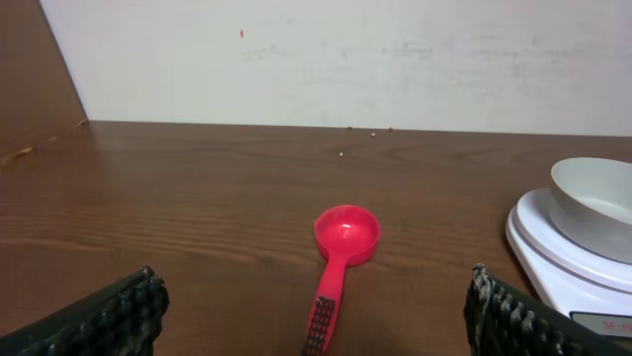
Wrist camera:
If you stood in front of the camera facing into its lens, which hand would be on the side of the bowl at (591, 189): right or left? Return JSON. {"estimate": "left"}
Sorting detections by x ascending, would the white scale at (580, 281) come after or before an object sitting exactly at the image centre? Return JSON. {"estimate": "after"}
